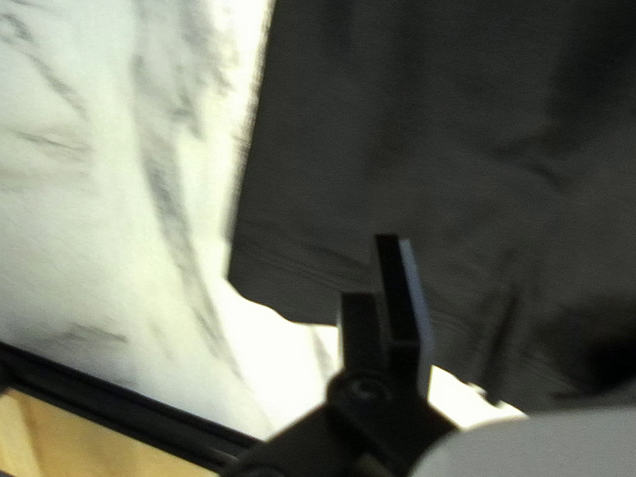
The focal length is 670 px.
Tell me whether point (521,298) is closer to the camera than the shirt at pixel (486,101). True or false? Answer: false
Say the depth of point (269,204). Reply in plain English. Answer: The z-distance from the camera to point (269,204) is 23.4 cm.
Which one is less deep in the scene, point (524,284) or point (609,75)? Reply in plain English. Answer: Measured from the camera, the closer of point (524,284) and point (609,75) is point (609,75).
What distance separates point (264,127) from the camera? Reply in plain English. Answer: From the viewpoint of this photo, point (264,127) is 22.5 cm away.
